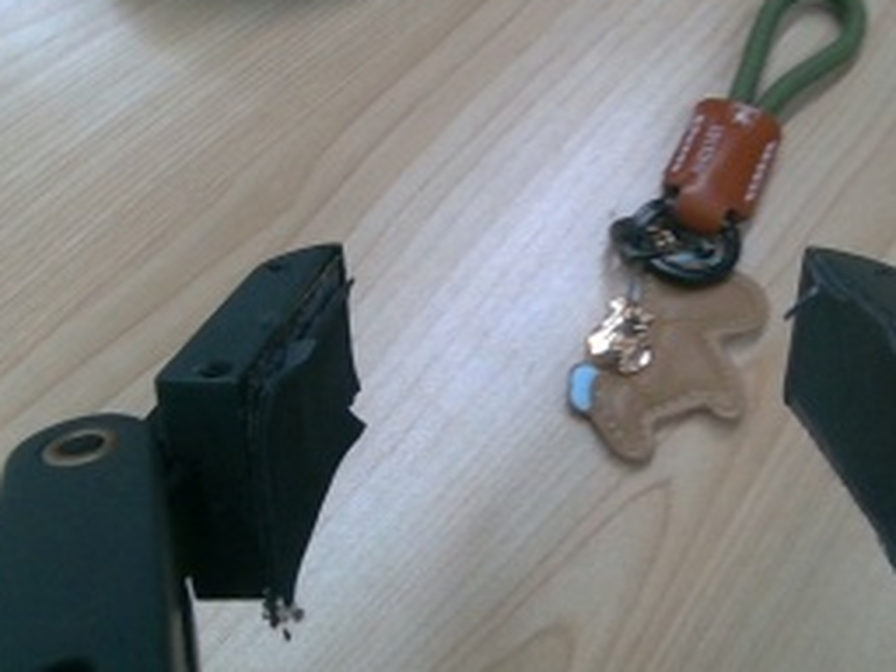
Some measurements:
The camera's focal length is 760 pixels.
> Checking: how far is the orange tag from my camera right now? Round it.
About 20 centimeters.
